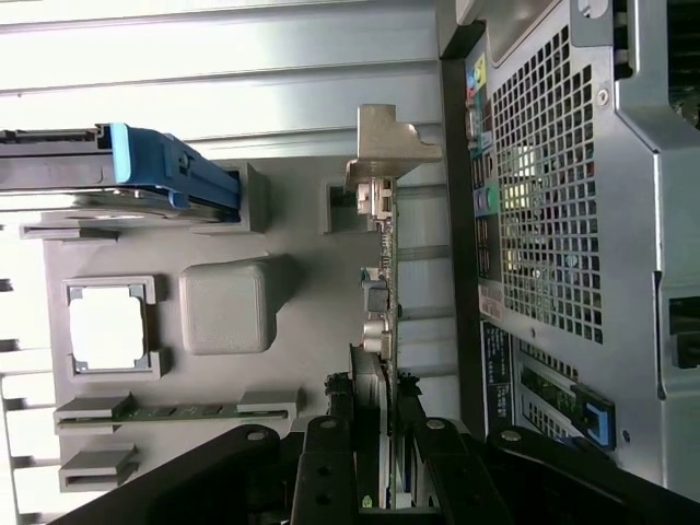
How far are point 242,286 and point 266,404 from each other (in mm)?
144

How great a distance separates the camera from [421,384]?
28.8 cm

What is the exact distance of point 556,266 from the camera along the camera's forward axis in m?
0.170

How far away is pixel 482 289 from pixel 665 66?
153 mm

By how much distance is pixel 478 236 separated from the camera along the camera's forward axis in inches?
10.28

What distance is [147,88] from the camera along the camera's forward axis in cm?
27.4

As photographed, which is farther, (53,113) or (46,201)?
(53,113)

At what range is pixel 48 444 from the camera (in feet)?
0.946

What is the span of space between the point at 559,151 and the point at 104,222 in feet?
0.665

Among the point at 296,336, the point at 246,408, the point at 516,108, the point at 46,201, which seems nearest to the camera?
the point at 46,201

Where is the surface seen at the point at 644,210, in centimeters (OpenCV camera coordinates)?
(8.2, -1.6, 11.8)

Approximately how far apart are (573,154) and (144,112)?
0.827ft

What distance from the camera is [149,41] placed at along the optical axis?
10.71 inches

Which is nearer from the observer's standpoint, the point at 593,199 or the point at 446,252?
the point at 593,199

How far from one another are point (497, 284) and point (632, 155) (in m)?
0.123

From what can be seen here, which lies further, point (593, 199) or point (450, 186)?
point (450, 186)

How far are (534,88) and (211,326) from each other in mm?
157

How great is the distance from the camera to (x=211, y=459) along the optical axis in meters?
0.091

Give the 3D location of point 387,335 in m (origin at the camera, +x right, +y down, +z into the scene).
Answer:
(0.014, 0.024, 0.151)

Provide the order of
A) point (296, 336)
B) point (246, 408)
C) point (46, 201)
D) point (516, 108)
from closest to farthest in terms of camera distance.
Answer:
point (46, 201), point (516, 108), point (246, 408), point (296, 336)

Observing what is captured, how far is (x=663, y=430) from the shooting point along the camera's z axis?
0.388ft

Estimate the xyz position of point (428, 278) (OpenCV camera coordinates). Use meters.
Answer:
(0.052, 0.007, 0.282)

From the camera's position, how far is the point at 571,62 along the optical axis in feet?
0.484
